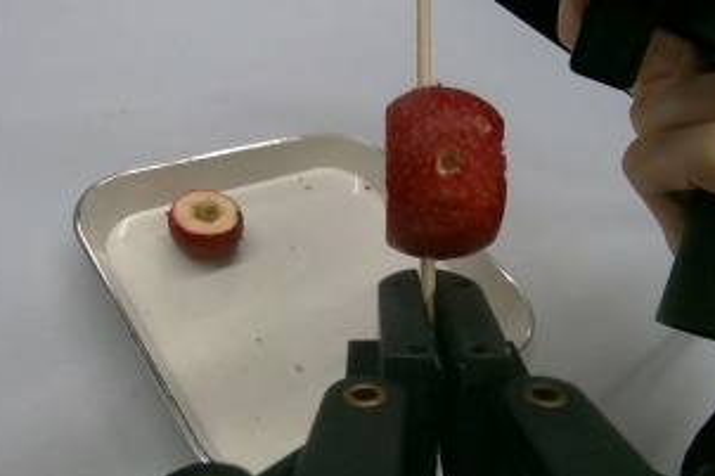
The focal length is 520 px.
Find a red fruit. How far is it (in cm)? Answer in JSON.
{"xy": [446, 185], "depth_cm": 8.3}
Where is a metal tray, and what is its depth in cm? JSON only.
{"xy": [245, 323], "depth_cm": 19.9}
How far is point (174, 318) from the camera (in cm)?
19.2
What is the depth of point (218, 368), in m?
0.184
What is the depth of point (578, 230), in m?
0.306
